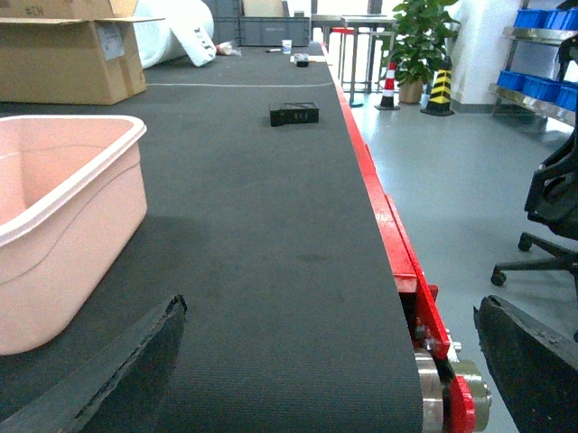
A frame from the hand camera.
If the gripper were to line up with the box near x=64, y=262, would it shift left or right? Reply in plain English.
To reach the box near x=64, y=262, the hand has to go left.

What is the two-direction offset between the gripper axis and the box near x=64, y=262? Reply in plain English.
The in-plane displacement from the gripper axis to the box near x=64, y=262 amounts to 23.1 cm to the left and 13.2 cm down.

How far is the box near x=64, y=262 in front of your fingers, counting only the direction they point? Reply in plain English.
For the fingertips to be even with the box near x=64, y=262, the arm must advance 19.7 cm.

